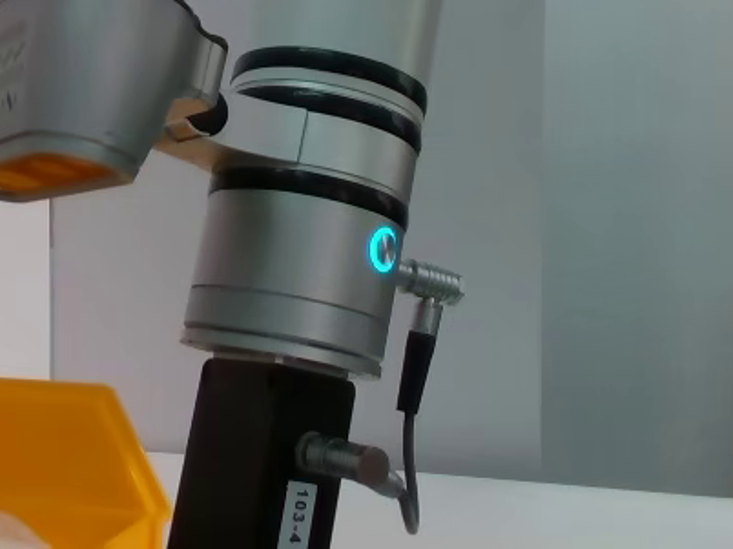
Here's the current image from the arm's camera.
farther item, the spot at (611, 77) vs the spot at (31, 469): the spot at (611, 77)
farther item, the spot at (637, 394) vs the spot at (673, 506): the spot at (637, 394)
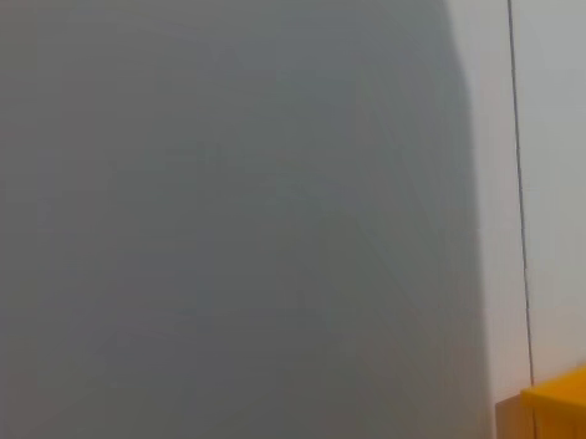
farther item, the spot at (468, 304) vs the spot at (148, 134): the spot at (468, 304)
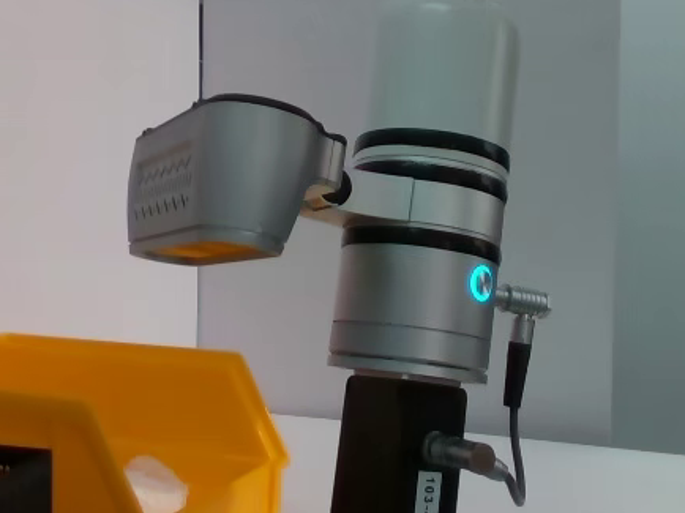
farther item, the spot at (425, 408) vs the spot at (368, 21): the spot at (368, 21)
